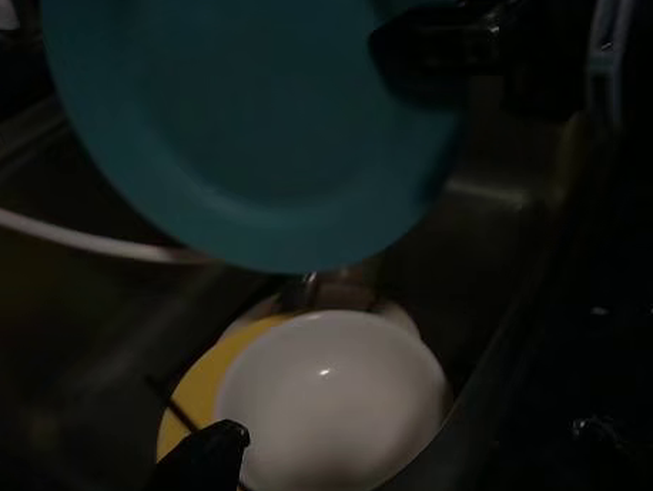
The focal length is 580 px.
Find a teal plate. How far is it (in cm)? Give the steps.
Pixel: (234, 106)
Endpoints: (76, 128), (456, 128)
Apparent span = 456 - 76 = 380 px
Real span ≈ 18.4 cm
Depth = focal length × real span / apparent span = 580 × 18.4 / 380 = 28.1 cm
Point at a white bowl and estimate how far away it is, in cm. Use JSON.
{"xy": [338, 394], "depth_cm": 40.2}
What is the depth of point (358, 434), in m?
0.380
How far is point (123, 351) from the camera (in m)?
0.454
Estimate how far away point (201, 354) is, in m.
0.467
